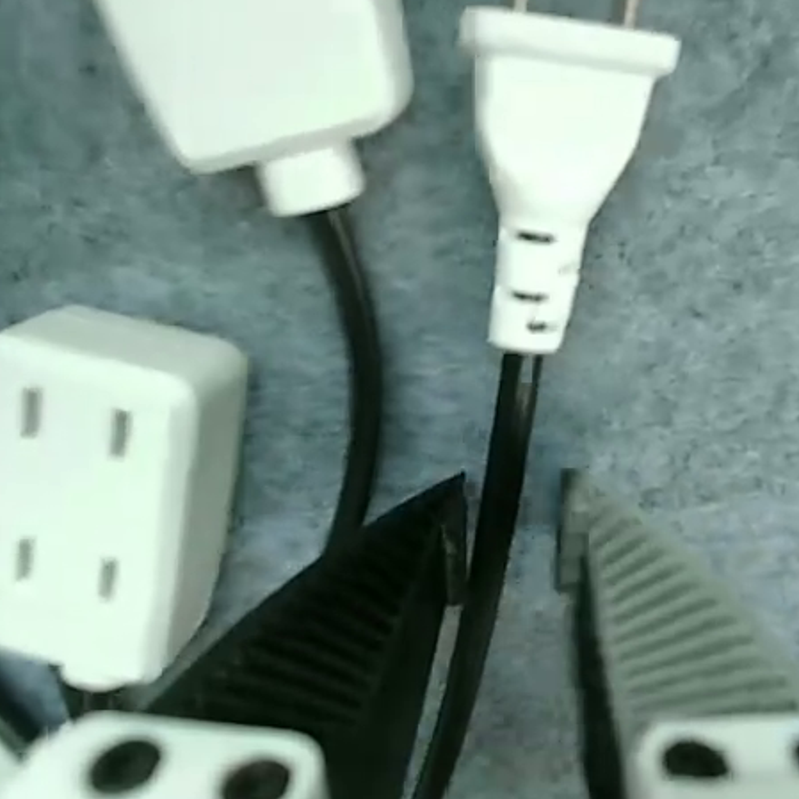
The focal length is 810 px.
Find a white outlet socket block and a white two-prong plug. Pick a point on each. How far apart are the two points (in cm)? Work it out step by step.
White outlet socket block: pixel (96, 481), depth ≈ 10.4 cm
White two-prong plug: pixel (561, 125), depth ≈ 9.1 cm
Gap across the image ≈ 7.1 cm
Depth gap = 10.4 − 9.1 = 1.3 cm
Distance = √(gap across the image² + depth gap²) = √(7.1² + 1.3²) = 7.2 cm
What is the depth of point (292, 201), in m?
0.10
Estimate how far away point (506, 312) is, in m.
0.10
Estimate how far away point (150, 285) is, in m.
0.11
